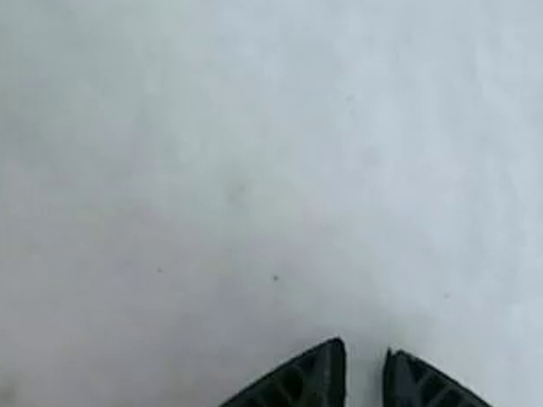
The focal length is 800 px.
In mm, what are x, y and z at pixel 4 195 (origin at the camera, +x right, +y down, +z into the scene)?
(-49, -1, 162)

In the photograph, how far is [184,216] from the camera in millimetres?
155

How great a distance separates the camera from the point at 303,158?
0.149m

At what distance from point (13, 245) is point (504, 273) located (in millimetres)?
94

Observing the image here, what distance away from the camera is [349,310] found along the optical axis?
0.151m

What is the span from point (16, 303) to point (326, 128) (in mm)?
70

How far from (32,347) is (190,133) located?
54mm

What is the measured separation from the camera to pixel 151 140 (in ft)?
0.505

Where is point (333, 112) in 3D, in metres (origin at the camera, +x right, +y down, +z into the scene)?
(0.011, -0.016, 0.147)

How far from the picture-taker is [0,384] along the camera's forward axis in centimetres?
16.9

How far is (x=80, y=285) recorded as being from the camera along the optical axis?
161 mm

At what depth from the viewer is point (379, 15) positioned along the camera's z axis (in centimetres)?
14.3

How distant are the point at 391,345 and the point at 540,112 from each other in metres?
0.052

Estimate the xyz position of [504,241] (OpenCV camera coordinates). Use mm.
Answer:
(43, 7, 143)

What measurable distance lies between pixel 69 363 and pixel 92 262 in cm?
2.2

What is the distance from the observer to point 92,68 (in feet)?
0.506

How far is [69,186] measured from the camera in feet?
0.520
